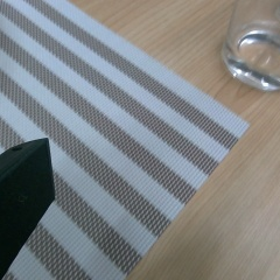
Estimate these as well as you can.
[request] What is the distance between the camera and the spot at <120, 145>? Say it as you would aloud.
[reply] Fifteen centimetres
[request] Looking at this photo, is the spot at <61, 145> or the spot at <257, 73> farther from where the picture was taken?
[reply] The spot at <257, 73>
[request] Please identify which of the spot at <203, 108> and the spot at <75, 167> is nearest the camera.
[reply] The spot at <75, 167>
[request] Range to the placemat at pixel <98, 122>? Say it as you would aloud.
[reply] Sixteen centimetres
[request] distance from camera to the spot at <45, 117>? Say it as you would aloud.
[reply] Sixteen centimetres
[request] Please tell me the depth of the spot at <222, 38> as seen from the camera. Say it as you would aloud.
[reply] Twenty-one centimetres
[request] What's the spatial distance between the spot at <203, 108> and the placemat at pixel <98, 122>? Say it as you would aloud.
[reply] Seven centimetres
